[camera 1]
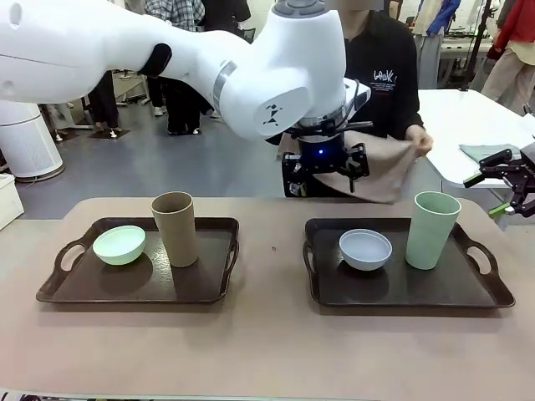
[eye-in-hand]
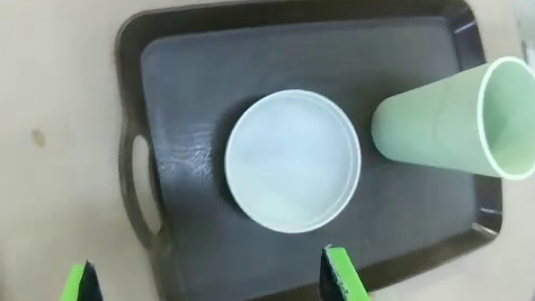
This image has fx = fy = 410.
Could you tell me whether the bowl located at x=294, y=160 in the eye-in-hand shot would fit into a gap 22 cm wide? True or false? True.
